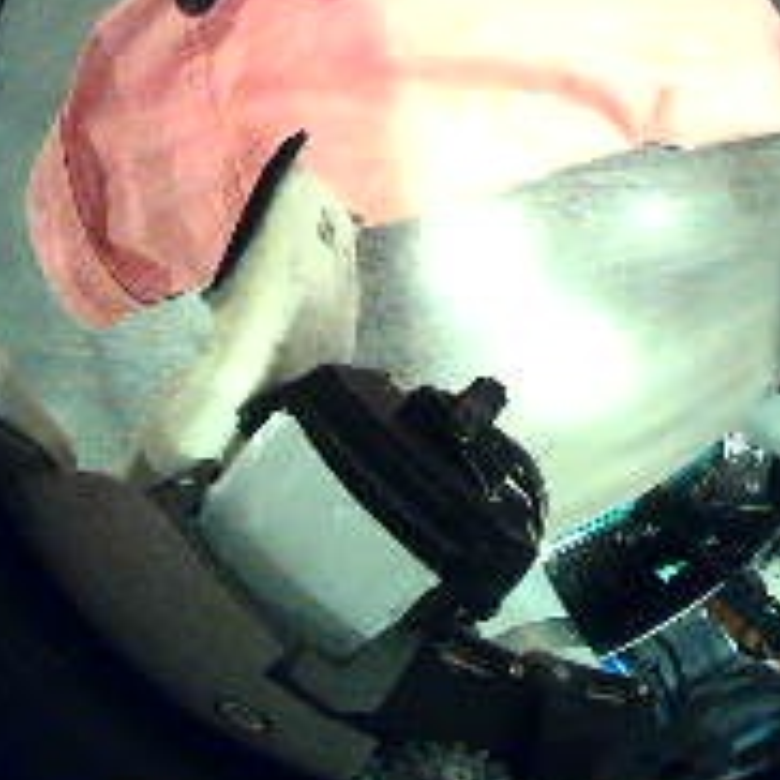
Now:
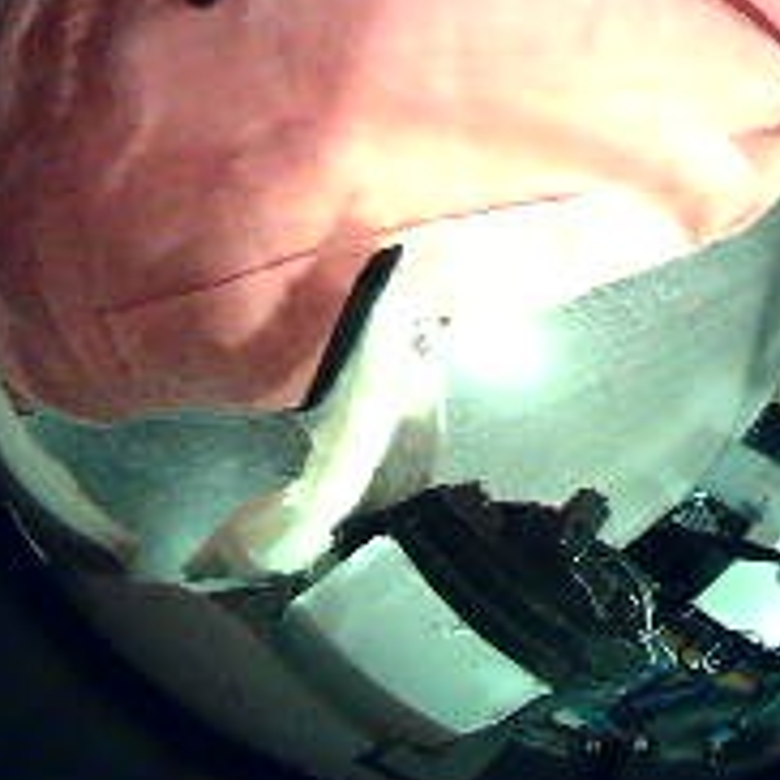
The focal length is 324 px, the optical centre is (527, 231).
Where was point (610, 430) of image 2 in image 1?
[641, 311]
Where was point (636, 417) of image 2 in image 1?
[663, 306]
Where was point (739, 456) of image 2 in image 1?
out of view
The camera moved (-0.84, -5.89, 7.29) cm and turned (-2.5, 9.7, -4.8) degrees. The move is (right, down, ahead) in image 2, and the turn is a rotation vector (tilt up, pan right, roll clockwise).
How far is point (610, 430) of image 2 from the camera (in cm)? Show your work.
Match in image 1: (641, 311)
Lens distortion: too large to triangulate
Depth by eye ≈ 16.1 cm
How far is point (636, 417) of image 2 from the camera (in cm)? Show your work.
Match in image 1: (663, 306)
Lens distortion: too large to triangulate
Depth by eye ≈ 17.1 cm
